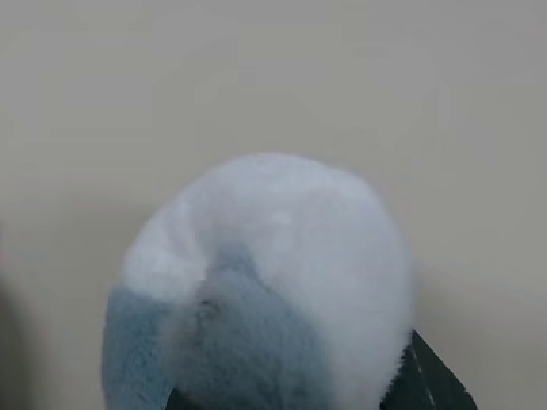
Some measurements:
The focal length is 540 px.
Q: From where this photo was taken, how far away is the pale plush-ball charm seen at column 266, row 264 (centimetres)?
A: 6.9 cm from the camera.
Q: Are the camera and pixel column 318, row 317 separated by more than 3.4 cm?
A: Yes
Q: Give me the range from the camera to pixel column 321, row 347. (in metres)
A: Approximately 0.062 m.
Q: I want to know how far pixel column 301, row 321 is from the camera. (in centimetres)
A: Estimated at 6.3 cm.
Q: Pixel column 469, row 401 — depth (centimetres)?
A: 6.6 cm, roughly.
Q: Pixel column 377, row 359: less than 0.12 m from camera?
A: Yes
